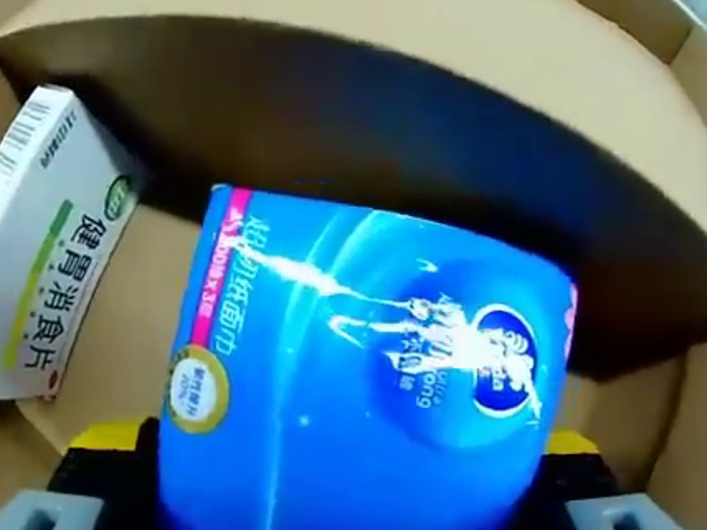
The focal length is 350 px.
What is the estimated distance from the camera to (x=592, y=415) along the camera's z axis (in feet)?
0.399

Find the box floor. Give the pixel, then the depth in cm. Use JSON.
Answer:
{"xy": [121, 345], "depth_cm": 11.9}

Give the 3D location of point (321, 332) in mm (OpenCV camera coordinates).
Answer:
(-6, 14, 69)

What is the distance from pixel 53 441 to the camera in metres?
0.103

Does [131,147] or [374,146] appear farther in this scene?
[131,147]

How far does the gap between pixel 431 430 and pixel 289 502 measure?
3.5 centimetres

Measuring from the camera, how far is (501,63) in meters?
0.053

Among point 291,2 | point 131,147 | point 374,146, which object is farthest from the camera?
point 131,147

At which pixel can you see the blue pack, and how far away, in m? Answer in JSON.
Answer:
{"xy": [360, 428], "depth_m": 0.066}

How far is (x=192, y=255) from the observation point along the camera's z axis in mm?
130

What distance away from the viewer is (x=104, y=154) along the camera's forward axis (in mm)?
97

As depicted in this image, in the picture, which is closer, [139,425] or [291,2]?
[291,2]

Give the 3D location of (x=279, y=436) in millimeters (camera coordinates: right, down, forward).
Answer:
(-14, 35, 64)

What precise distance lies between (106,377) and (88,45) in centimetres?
12.9

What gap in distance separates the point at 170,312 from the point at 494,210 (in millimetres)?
121

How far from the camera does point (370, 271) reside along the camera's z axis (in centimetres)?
7.2

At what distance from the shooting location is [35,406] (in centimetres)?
10.5

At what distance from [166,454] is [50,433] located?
118 millimetres

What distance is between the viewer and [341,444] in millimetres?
65
